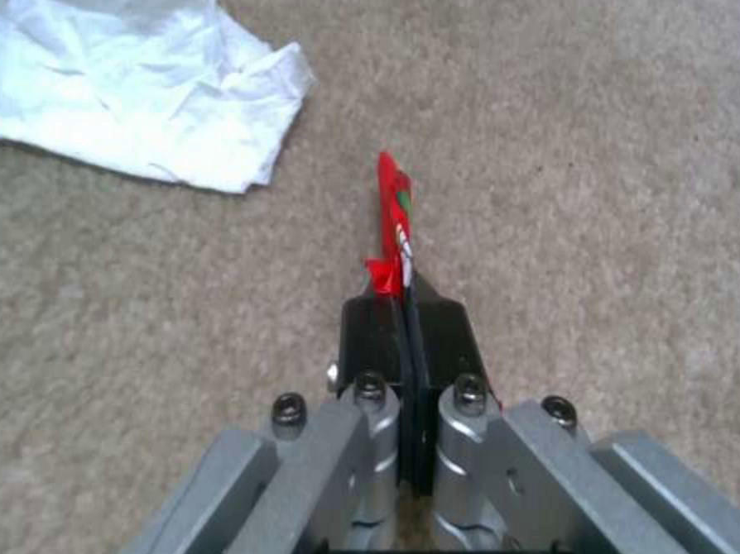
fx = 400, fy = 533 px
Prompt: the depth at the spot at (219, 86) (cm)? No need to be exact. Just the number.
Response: 15

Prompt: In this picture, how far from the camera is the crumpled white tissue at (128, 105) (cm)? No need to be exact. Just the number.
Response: 14

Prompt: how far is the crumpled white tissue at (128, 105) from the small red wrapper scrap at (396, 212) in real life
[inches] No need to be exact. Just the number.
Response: 4

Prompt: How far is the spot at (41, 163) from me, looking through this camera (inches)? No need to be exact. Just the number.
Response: 5

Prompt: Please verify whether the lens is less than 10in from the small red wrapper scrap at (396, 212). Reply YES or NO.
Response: YES.

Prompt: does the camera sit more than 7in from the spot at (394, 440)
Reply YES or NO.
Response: NO.

